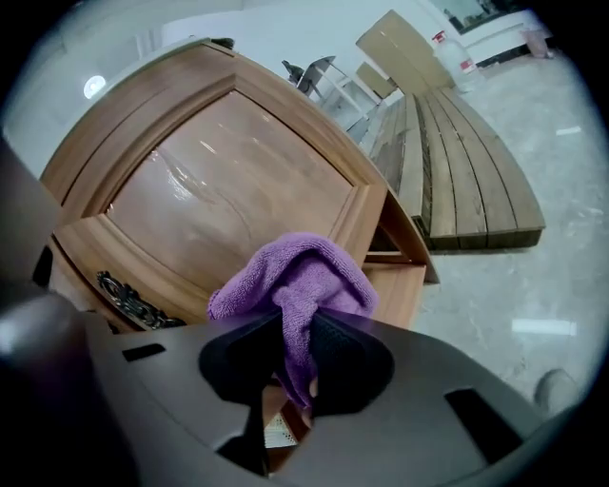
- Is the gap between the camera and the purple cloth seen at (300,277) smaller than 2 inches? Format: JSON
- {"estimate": false}
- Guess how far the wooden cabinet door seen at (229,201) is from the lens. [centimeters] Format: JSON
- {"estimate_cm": 10.5}
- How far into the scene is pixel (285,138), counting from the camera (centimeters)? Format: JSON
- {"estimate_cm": 12.9}
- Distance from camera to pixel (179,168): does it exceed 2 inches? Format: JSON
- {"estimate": true}
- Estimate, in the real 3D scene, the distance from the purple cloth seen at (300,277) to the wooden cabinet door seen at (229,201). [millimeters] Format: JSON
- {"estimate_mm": 80}
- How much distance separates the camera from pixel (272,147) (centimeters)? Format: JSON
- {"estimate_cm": 12.2}
